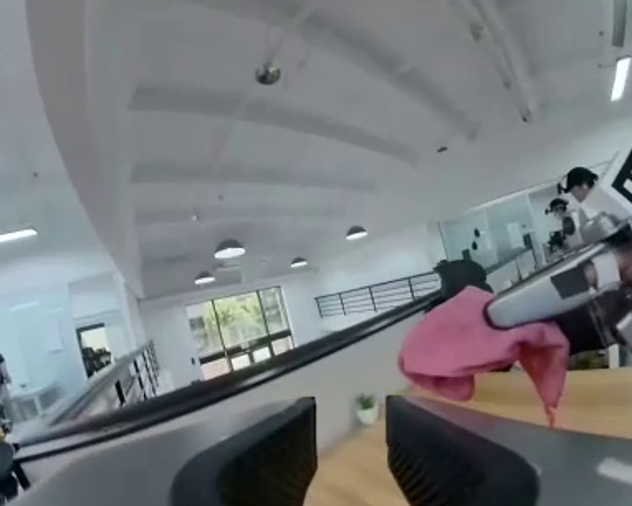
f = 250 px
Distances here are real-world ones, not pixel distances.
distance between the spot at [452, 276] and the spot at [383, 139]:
413 centimetres.
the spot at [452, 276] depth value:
106 centimetres.
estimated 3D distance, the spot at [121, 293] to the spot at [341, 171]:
486 centimetres.
